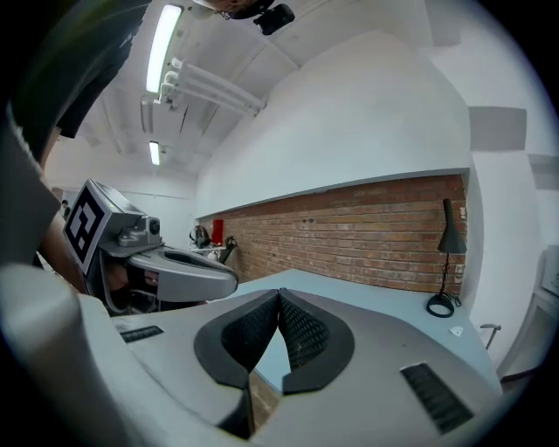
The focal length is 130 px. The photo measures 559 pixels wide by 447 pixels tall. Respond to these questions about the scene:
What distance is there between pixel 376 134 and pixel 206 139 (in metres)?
3.144

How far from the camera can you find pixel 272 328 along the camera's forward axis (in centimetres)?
9.1

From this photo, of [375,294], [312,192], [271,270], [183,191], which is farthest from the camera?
[183,191]

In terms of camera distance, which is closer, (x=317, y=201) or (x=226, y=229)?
(x=317, y=201)

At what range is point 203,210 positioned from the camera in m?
3.113

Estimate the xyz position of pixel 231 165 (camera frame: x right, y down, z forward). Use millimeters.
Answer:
(-778, -981, 1963)

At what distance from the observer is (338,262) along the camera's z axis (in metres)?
0.893

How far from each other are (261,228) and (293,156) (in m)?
0.865

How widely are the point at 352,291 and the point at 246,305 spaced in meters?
0.830

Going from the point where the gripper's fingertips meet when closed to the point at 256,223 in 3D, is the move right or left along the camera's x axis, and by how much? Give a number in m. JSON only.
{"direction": "left", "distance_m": 0.288}

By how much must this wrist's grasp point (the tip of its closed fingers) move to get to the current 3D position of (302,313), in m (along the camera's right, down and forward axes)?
(0.021, 0.001, -0.035)

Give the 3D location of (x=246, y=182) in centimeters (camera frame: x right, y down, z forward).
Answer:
(-41.4, -53.7, 157.8)

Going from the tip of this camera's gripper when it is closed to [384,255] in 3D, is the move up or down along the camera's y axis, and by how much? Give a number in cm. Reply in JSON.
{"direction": "down", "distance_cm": 12.8}

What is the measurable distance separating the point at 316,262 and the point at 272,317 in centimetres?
100.4

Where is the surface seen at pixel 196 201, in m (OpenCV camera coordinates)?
(-2.704, -0.806, 3.862)

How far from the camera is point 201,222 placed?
3710mm

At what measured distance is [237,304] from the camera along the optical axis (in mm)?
77

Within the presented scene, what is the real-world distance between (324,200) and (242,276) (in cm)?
158.7

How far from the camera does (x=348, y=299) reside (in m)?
0.607

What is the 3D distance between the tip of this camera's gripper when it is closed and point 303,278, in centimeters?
92.9

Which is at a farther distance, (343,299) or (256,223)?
(256,223)

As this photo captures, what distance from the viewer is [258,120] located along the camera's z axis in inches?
57.97

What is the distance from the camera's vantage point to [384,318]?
5.2 centimetres

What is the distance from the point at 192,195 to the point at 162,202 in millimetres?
1041

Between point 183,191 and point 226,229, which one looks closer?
point 226,229

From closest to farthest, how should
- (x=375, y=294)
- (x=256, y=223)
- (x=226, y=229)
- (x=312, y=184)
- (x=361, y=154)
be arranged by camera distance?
(x=375, y=294) → (x=361, y=154) → (x=312, y=184) → (x=256, y=223) → (x=226, y=229)

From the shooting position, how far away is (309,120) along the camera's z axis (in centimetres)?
91.6
